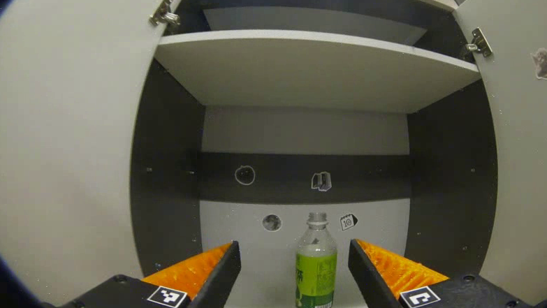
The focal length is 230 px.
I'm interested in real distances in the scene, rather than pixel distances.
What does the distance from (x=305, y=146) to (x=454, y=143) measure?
290 millimetres

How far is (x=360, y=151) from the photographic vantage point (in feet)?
1.461

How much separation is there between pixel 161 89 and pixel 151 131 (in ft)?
0.228

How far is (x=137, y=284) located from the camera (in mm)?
73

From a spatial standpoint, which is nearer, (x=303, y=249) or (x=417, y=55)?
(x=417, y=55)

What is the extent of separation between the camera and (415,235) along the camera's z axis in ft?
1.295

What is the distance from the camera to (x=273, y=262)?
16.63 inches

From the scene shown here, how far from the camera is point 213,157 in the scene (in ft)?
1.471

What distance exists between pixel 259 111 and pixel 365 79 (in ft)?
0.760

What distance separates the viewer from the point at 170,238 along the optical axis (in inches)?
11.52

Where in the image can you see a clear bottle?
(316, 268)

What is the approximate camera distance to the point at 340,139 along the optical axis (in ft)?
1.472

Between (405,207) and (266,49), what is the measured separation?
0.458m

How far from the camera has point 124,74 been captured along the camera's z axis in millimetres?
164

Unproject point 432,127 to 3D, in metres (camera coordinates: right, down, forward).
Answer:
(0.313, -0.058, 0.360)

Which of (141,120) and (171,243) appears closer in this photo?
(141,120)

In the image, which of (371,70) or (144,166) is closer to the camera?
(144,166)

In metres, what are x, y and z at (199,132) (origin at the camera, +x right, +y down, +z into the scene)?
(-0.152, -0.049, 0.437)
